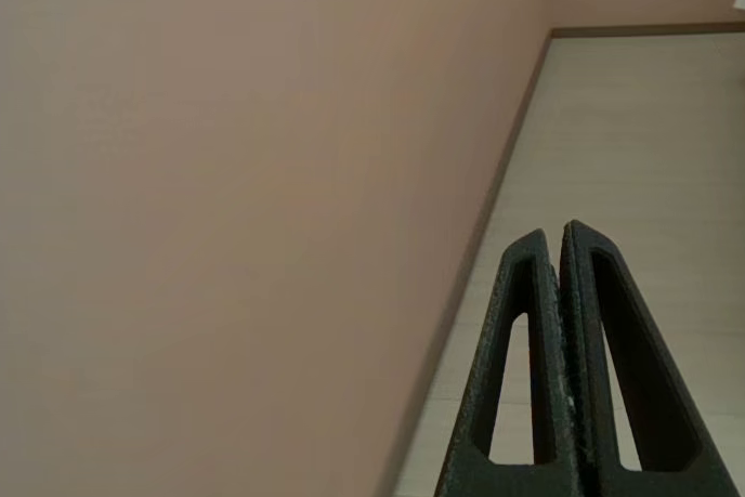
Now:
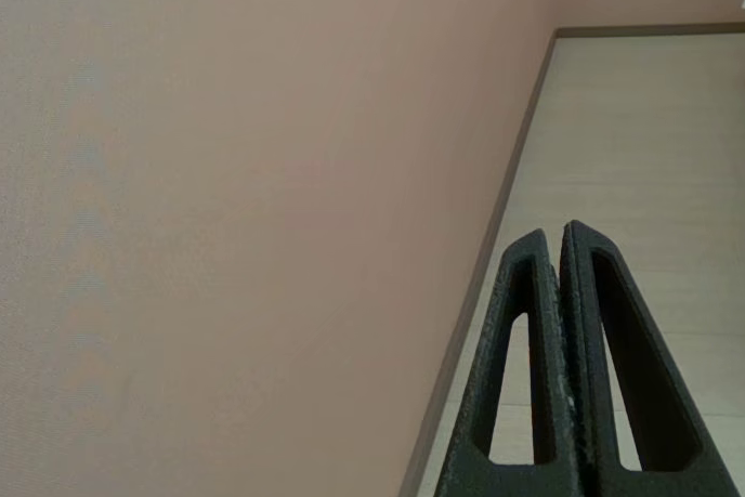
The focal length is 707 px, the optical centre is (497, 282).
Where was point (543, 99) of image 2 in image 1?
[534, 99]
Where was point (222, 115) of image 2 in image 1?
[178, 116]
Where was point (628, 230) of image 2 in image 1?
[614, 229]
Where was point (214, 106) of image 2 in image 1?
[169, 107]
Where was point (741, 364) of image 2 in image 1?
[720, 362]
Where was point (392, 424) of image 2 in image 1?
[368, 422]
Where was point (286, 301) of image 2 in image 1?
[249, 299]
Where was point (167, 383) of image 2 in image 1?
[118, 379]
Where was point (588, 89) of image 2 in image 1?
[580, 89]
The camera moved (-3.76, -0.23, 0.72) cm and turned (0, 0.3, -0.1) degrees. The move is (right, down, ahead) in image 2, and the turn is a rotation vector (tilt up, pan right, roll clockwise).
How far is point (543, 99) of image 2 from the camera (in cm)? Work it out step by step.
Match in image 1: (534, 99)
Lens distortion: small
Corrected for the turn = (534, 99) rotated by (0, -0.3, 0.1) degrees = (531, 99)
Shift in x = 531 − 543 = -12 px
Pixels from centre = 531 − 497 = 34 px
Depth = (focal length × move right − pixels from centre × move ahead) / shift = (707 × (-3.76) − 34 × 0.72) / (-12) = (-2658.32 − 24.48) / (-12) = -2682.8 / (-12) = 223.6 cm
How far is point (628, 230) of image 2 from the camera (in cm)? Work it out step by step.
Match in image 1: (614, 229)
Lens distortion: small
Corrected for the turn = (614, 229) rotated by (0, -0.3, 0.1) degrees = (610, 229)
Shift in x = 610 − 628 = -18 px
Pixels from centre = 610 − 497 = 113 px
Depth = (focal length × move right − pixels from centre × move ahead) / shift = (707 × (-3.76) − 113 × 0.72) / (-18) = (-2658.32 − 81.36) / (-18) = -2739.68 / (-18) = 152.2 cm
